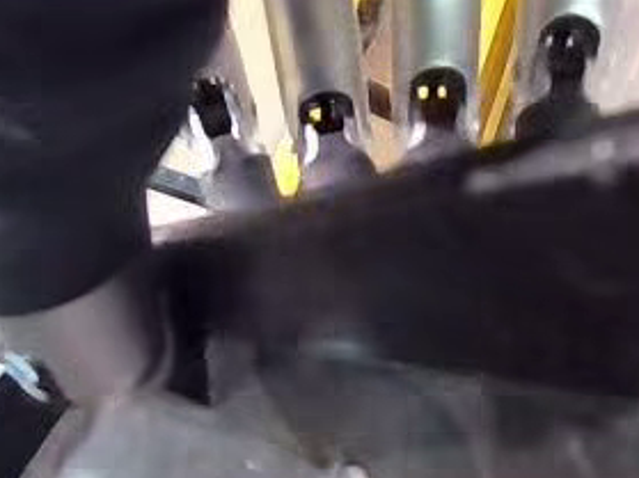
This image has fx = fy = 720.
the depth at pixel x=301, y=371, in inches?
About 4.8 inches from the camera.
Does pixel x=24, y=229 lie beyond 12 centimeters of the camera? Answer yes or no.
no
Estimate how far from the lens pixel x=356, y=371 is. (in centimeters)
It's 11.5 centimeters away.
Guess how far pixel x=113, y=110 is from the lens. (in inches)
Somewhere near 2.7 inches.
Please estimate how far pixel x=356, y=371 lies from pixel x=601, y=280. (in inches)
Somewhere around 1.8 inches.
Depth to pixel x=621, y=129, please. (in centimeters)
Pixel x=621, y=129 sits about 7.0 centimeters away.
